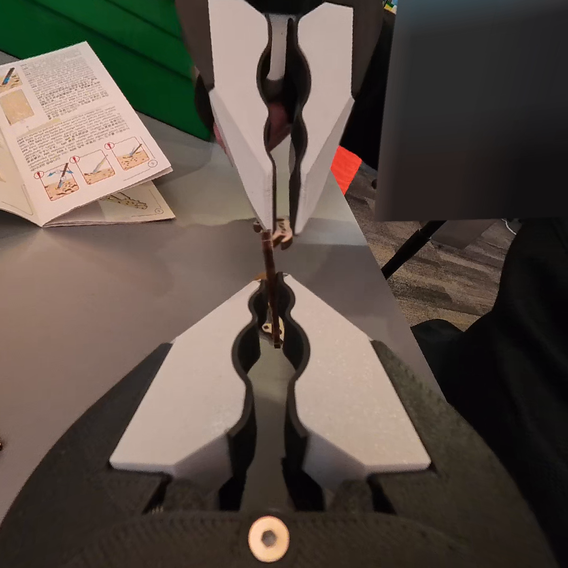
[INFO] more remote of the surface at 160,54 and the surface at 264,332: The surface at 160,54.
[INFO] the surface at 355,124 z-depth: 290mm.
[INFO] the surface at 162,32 camera depth: 290mm.
[INFO] farther target (the surface at 266,342, the surface at 319,428): The surface at 266,342.
[INFO] camera depth of the surface at 209,324: 100mm.
